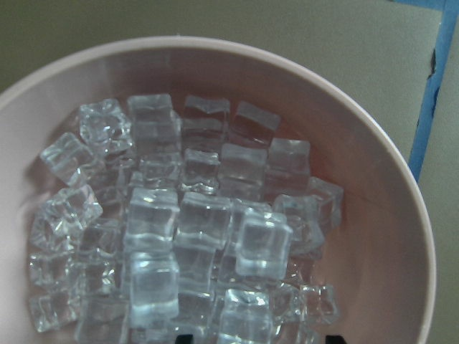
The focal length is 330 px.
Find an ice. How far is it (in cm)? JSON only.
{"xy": [69, 159], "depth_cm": 15.8}
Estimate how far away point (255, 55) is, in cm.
11.3
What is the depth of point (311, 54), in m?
0.208
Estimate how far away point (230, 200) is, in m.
0.167
